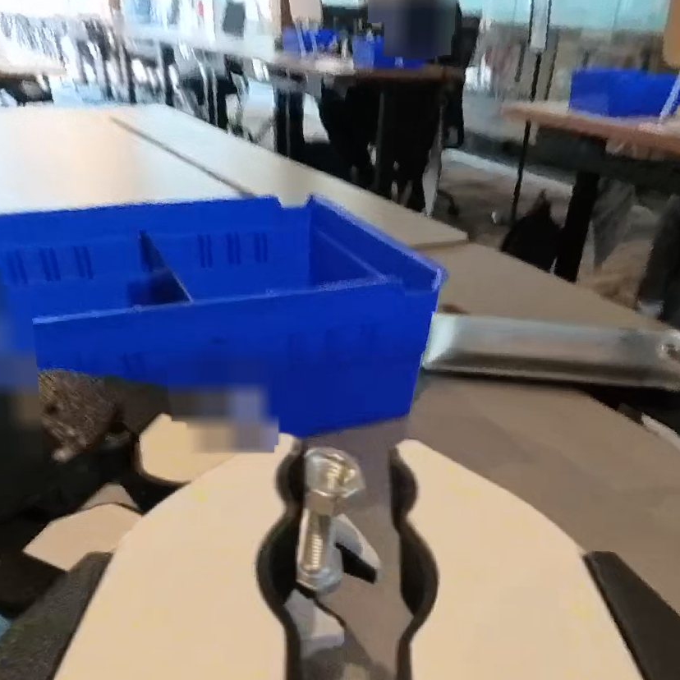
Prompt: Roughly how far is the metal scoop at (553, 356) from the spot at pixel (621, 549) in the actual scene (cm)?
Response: 21.2 centimetres.

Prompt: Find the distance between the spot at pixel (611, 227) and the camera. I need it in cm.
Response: 269.0 centimetres.

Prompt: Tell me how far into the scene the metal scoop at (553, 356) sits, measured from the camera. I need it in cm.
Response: 52.3 centimetres.

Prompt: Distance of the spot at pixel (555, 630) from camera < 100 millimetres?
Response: Yep.

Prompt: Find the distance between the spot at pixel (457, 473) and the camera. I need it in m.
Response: 0.110 metres.

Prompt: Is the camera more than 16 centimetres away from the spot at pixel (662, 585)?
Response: Yep.

